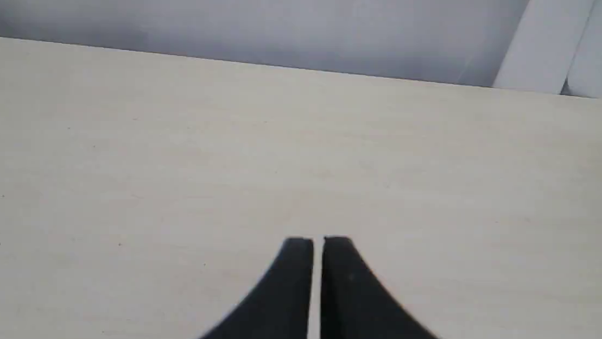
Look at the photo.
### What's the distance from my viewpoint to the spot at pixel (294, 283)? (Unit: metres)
Somewhere near 0.091 metres.

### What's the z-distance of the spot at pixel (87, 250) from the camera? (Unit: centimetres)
It's about 35.7 centimetres away.

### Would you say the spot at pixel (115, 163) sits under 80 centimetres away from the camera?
yes

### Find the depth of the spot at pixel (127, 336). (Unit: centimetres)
Estimated at 30.1 centimetres.

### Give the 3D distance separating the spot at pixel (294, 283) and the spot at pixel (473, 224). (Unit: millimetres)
I get 378 millimetres.

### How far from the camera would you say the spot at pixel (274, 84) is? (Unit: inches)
25.3 inches or so.

